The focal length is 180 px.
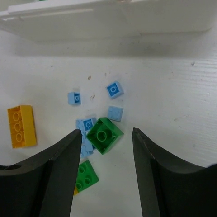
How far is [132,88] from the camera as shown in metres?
0.22

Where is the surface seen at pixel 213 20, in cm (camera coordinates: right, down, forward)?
(9.4, -7.9, 15.6)

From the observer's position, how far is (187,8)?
0.433ft

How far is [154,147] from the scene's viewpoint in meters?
0.10

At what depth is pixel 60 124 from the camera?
0.27 metres

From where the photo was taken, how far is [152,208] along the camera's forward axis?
0.251 ft

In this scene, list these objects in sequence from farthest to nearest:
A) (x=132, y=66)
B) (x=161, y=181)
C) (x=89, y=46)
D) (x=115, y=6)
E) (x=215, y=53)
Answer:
(x=89, y=46) > (x=132, y=66) > (x=215, y=53) > (x=115, y=6) > (x=161, y=181)

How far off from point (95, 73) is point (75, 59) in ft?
0.13

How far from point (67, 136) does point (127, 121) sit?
0.11 metres

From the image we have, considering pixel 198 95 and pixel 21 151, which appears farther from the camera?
pixel 21 151

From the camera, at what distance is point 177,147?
195 millimetres

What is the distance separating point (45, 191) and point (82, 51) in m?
0.21

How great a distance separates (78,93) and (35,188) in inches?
7.53

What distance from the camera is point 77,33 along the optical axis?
0.728 ft

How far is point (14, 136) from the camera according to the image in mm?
278

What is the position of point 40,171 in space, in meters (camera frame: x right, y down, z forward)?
(-0.027, 0.024, 0.070)

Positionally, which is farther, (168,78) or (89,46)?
(89,46)
